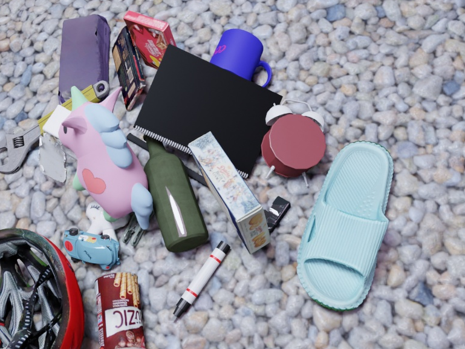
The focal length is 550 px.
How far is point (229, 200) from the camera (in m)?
0.80
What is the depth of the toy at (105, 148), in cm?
86.0
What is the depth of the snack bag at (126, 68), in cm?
105.1
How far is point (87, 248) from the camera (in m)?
0.90
